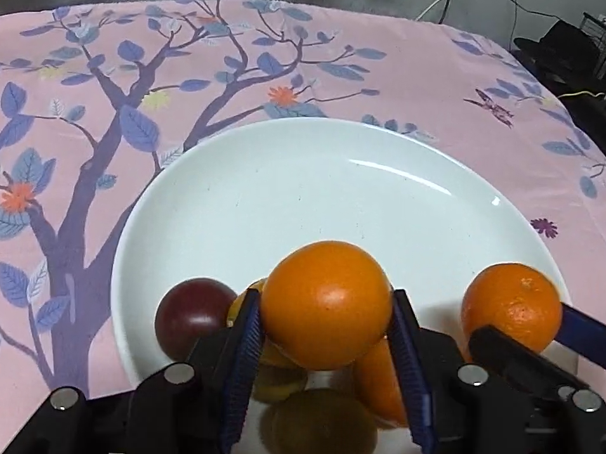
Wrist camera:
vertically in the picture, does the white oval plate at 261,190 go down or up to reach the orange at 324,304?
Down.
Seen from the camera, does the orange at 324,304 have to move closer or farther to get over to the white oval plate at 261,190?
Farther.
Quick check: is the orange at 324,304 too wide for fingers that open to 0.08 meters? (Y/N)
N.
